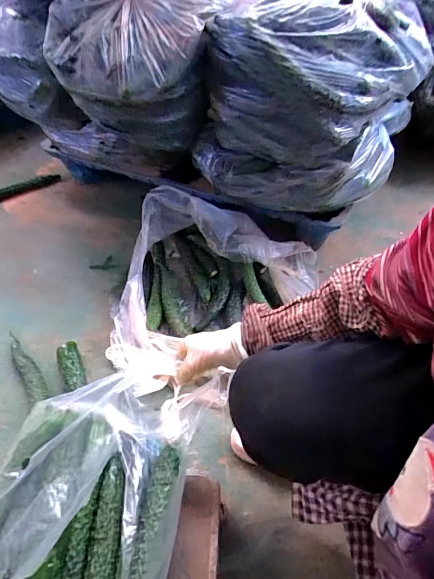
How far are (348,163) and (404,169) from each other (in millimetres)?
589

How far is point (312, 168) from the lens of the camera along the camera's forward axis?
0.796 metres

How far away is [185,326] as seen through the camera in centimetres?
88.9

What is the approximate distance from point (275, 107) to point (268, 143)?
8.1 centimetres

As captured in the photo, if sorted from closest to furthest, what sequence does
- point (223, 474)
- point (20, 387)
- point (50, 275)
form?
point (223, 474), point (20, 387), point (50, 275)

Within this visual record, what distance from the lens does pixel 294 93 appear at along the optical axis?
2.259ft

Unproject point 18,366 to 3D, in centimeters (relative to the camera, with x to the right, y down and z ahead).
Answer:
(-45.1, 17.2, 84.4)

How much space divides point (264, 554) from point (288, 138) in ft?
2.595

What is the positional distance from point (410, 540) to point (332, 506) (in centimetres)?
21.5

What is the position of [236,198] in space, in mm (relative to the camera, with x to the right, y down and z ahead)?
(53, -244, 956)

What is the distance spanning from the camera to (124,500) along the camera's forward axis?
1.738 ft

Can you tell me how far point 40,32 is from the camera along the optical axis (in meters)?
0.841

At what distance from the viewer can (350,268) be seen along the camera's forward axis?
17.24 inches

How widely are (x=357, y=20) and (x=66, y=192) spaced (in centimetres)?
107.1

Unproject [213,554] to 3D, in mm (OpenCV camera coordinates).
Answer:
(-5, 393, 555)

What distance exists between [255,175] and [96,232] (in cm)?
60.6

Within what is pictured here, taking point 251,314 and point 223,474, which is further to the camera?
point 223,474

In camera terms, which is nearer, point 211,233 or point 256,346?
point 256,346

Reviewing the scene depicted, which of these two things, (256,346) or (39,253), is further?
(39,253)

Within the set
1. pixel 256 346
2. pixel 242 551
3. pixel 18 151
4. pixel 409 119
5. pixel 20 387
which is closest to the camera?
pixel 256 346

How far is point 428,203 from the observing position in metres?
1.209

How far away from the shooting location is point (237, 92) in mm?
759

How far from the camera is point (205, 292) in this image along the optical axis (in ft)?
3.128
